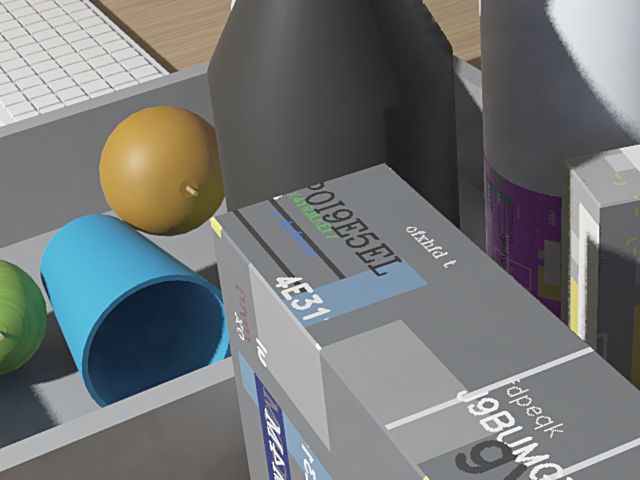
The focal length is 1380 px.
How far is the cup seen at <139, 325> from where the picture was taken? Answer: about 73.9 cm
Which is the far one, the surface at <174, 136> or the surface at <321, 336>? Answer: the surface at <174, 136>
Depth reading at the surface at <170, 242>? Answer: about 83.2 cm
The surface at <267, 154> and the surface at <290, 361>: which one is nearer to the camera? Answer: the surface at <290, 361>
